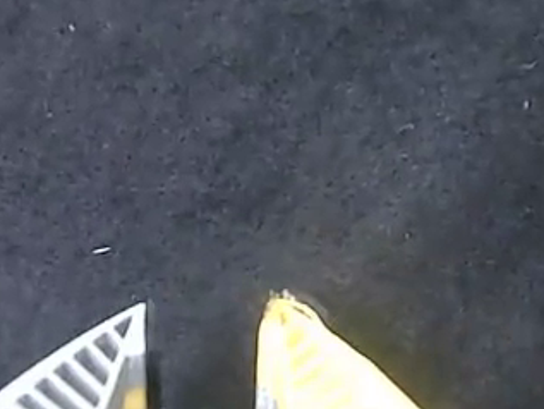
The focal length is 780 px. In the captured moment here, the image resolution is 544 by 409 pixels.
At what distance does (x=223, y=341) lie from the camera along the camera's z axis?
13.5cm

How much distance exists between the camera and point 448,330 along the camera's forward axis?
0.448 ft

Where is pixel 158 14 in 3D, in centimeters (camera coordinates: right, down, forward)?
(-2.2, -3.6, 14.9)

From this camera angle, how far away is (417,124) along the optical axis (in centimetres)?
14.4

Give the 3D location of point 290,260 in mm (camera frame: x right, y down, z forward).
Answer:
(3, 10, 138)

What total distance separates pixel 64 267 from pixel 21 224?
0.012 metres

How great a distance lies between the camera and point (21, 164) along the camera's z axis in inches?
5.58

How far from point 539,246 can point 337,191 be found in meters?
0.036

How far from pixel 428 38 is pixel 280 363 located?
69mm

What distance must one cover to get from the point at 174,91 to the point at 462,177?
0.054 m

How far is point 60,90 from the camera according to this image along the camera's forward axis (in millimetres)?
145

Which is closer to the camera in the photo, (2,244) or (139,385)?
(139,385)

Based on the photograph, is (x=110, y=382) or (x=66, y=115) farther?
(x=66, y=115)

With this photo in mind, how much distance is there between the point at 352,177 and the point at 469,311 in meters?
0.030

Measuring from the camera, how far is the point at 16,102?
0.144m

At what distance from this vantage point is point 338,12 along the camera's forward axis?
0.149 meters

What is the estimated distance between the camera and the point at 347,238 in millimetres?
139

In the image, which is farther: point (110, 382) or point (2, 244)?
point (2, 244)

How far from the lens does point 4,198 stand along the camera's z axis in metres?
0.140

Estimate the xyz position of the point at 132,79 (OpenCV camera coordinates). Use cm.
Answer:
(-2.6, -2.4, 14.6)

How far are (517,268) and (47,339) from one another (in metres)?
0.083
